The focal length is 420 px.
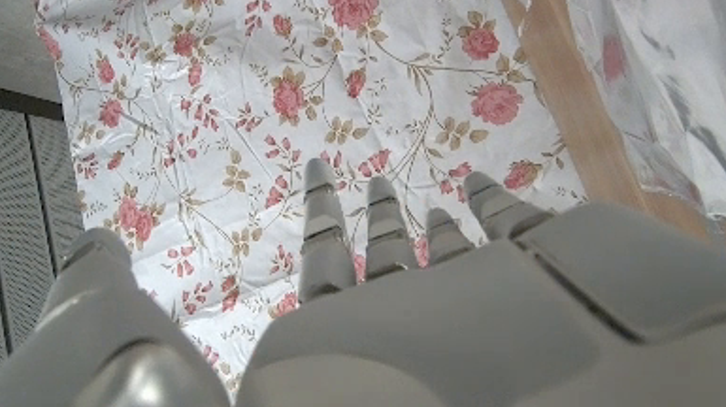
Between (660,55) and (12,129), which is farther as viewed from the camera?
(12,129)

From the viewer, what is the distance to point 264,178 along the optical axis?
70.3 centimetres

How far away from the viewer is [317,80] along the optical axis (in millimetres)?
686

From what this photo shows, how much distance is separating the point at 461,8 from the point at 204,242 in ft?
1.807

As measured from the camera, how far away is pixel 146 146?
767 millimetres

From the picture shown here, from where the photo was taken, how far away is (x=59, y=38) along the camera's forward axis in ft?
2.758

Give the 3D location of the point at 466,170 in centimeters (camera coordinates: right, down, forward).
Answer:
(14.4, -4.5, 61.5)

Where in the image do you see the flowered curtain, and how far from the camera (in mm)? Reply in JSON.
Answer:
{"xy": [289, 65], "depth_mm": 694}

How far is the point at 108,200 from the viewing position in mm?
785

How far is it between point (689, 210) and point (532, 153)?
263 millimetres

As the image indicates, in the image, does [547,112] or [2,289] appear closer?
[547,112]

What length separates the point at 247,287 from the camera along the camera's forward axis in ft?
2.284

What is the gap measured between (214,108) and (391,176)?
0.340 metres

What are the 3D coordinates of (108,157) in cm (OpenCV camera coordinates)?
(-51.7, -8.6, 79.6)

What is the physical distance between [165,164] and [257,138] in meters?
0.200

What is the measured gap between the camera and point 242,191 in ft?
2.328

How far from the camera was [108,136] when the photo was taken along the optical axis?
80.1 cm

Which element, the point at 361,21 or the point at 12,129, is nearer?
the point at 361,21
